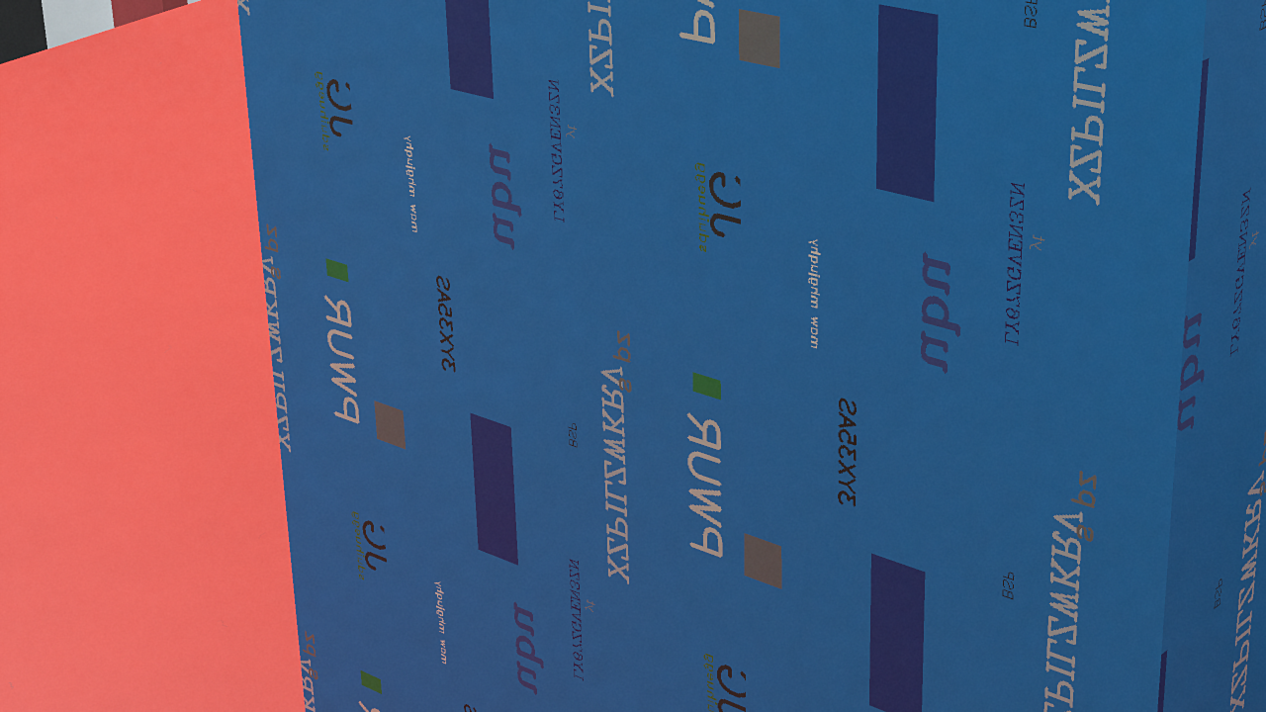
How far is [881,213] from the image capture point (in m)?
0.293

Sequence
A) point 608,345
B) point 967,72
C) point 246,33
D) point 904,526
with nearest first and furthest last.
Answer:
point 967,72 < point 904,526 < point 608,345 < point 246,33

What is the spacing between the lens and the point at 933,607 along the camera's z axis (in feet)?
1.012

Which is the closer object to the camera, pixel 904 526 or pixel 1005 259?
pixel 1005 259

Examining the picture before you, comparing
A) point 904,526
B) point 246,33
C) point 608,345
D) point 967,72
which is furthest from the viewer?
point 246,33

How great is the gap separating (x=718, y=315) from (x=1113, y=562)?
0.064 metres

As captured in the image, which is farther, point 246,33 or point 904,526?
point 246,33

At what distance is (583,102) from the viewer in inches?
12.65

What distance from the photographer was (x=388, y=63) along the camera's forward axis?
1.133 feet

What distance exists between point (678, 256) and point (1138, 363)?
7.0 centimetres

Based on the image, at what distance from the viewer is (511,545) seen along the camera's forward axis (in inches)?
14.23

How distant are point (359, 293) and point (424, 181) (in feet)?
0.089

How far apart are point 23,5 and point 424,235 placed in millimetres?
1498

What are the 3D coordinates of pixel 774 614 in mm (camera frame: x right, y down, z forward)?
(20, 36, 328)

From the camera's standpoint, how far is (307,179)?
0.366 metres

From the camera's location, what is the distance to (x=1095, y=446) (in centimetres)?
28.3

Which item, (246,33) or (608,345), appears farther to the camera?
(246,33)

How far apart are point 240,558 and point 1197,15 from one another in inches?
12.58

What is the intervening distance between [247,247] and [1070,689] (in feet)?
1.495

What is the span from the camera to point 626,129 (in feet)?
1.042

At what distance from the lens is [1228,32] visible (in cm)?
26.0

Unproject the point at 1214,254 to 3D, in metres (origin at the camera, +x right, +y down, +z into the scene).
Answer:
(0.067, -0.012, 0.271)

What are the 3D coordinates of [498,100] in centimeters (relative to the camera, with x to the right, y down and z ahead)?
(-1.9, -3.6, 33.2)
